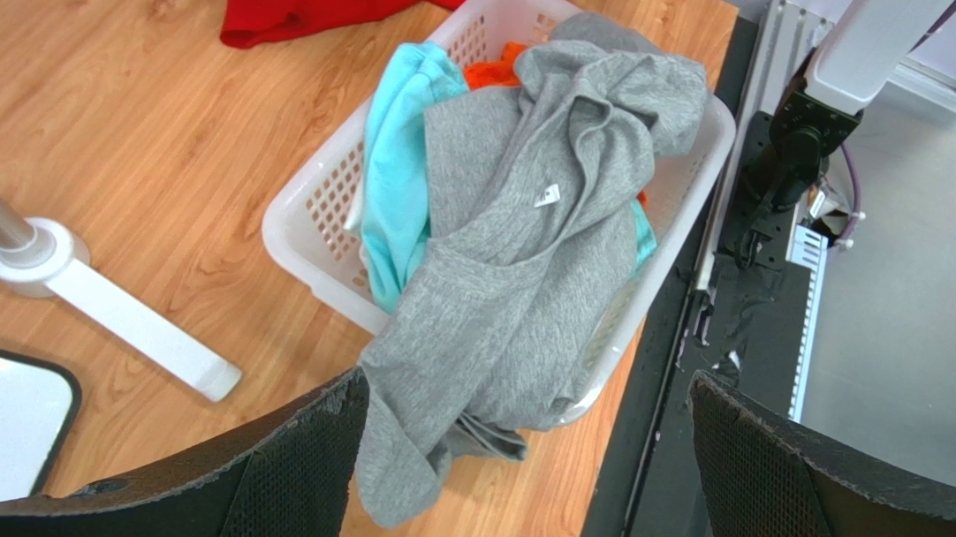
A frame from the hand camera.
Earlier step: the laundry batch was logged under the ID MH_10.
- Under 40 cm from my fingertips to the t-shirt seen at x=527, y=268?
- yes
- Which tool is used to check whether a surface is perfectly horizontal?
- A spirit level
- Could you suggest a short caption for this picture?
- Clothes in a white basket
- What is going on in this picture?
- A white plastic basket holding grey, light blue and orange clothes sits on a wood-look table, with dark gripper fingers at the bottom edge.
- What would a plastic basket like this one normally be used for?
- It is normally used for holding or carrying things such as laundry.
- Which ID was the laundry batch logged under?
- MH_10
